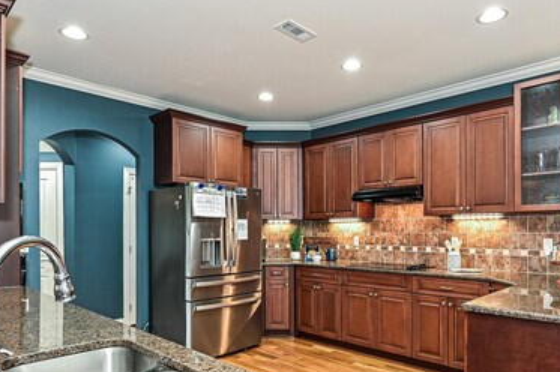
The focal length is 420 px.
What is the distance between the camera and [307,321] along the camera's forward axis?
15.5 ft

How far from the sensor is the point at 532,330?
1.86 m

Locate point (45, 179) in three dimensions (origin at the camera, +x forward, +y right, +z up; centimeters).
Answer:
(622, -327, 6)

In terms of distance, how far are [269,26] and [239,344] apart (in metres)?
3.09

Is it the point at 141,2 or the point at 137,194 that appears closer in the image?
the point at 141,2

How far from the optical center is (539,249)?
11.7 ft

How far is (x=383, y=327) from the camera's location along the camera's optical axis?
398 centimetres

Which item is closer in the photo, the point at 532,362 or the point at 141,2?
the point at 532,362

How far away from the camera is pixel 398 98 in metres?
4.71

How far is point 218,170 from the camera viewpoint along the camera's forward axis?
483cm

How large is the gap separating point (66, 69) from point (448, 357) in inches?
165

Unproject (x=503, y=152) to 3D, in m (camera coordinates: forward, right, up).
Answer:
(3.62, 1.94, 0.28)

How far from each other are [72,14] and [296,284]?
11.0 feet

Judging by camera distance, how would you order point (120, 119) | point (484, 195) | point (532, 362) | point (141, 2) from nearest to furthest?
point (532, 362), point (141, 2), point (484, 195), point (120, 119)

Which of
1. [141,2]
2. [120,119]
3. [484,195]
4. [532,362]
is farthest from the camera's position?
[120,119]

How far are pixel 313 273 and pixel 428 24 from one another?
2816 mm

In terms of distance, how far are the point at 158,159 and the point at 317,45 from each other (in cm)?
222

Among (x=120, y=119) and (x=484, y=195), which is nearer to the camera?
(x=484, y=195)

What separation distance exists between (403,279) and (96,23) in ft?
10.6

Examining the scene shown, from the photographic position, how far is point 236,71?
3.96 metres

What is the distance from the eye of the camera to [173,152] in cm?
450

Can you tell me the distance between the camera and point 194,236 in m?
4.23

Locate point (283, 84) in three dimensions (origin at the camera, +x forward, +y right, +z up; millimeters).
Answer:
(4297, 43, 972)
